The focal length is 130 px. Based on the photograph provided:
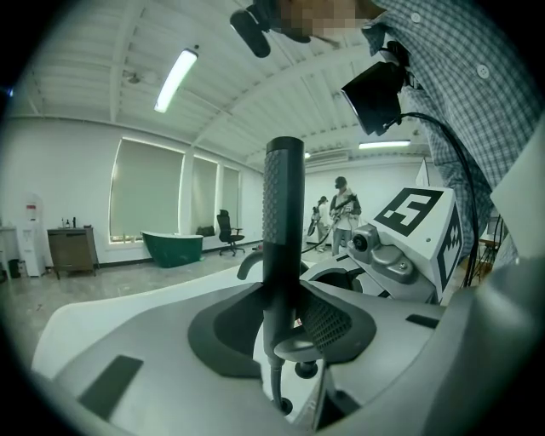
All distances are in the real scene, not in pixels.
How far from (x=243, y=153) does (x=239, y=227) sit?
7.964 feet

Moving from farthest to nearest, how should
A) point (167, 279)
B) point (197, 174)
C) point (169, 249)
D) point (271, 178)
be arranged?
point (197, 174) > point (169, 249) > point (167, 279) > point (271, 178)

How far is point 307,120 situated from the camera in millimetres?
2270

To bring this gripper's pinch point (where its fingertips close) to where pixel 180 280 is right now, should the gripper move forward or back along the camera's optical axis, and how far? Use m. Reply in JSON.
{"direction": "forward", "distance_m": 1.541}

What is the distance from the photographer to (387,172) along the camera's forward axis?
302.2 centimetres

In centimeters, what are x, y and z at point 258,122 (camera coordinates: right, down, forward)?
(-36.8, -200.9, 237.5)

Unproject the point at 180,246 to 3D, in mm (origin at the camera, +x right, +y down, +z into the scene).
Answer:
(-1872, 603, 2173)

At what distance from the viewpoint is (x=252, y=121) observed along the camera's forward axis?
2340 millimetres

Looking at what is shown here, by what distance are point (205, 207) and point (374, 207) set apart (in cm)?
488.5

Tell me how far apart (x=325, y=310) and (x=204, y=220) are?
3776 millimetres

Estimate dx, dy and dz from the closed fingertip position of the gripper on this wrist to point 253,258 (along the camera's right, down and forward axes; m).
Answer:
(-0.056, 0.038, 0.156)

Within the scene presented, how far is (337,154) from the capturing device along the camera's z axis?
10.643 feet

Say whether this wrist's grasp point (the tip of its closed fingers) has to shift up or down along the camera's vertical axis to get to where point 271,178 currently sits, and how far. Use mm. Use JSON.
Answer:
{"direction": "up", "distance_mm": 77}

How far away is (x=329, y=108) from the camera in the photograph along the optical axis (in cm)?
184.7

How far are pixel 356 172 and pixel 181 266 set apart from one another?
5.19 metres

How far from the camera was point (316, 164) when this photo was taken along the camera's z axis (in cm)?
374.2

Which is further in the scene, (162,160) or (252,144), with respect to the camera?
(252,144)

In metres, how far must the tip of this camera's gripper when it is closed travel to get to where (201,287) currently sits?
0.76

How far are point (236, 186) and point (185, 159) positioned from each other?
1.77m

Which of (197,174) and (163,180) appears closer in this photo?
(163,180)

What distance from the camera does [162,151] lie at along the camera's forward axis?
223.4 centimetres

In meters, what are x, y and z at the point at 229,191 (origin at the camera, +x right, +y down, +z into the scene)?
(-1.464, -0.793, 3.905)

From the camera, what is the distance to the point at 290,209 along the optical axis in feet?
0.25

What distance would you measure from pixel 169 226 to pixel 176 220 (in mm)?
237

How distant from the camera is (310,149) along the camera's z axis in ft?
11.26

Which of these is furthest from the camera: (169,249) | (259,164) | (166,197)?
(259,164)

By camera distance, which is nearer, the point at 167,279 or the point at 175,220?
the point at 167,279
